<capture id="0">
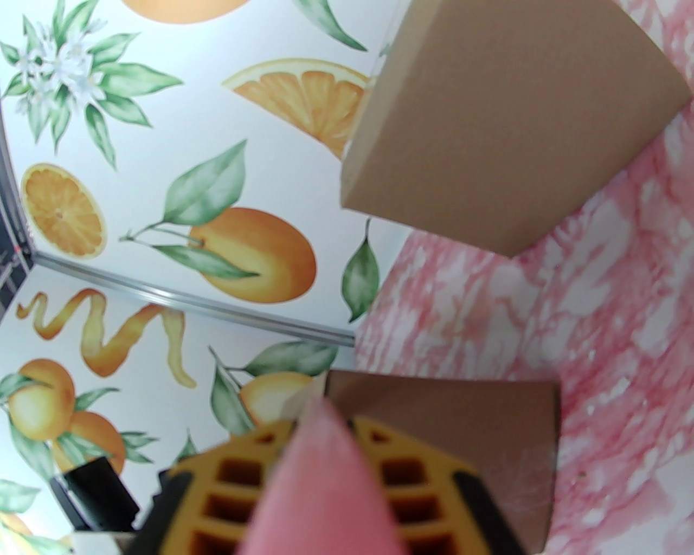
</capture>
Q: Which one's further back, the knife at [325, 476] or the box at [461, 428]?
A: the box
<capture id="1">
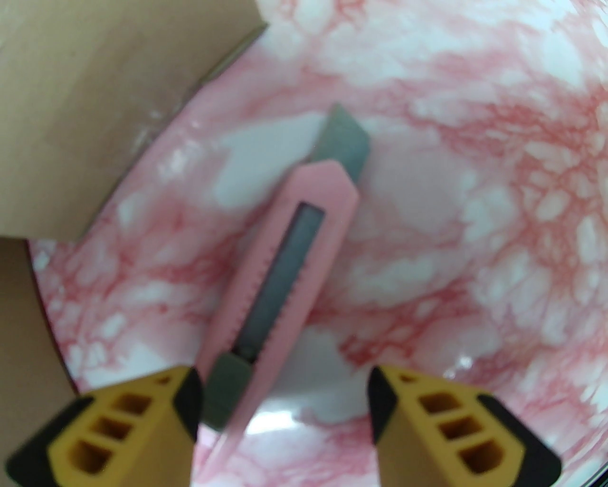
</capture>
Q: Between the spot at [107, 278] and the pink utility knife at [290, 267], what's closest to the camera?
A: the pink utility knife at [290, 267]
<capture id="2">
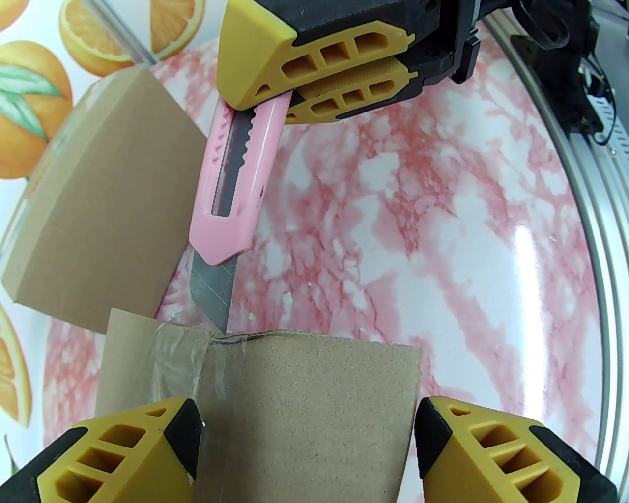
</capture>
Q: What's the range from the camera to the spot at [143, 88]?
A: 0.238 m
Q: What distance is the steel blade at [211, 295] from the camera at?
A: 0.110 m
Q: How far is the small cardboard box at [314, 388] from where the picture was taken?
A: 0.090 m
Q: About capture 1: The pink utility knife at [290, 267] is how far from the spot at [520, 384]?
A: 0.111 m
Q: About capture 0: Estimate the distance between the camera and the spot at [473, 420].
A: 0.185 m
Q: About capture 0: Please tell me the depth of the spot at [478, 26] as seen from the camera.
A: 0.124 m
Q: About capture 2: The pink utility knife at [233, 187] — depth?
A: 0.107 m
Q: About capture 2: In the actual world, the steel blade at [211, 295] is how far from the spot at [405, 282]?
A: 0.189 m
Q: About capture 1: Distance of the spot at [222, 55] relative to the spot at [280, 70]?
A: 0.026 m
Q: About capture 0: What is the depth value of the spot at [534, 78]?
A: 0.138 m
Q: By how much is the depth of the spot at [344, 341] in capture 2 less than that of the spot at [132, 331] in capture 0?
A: 0.675 m
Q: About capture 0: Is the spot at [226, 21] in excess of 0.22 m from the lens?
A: yes
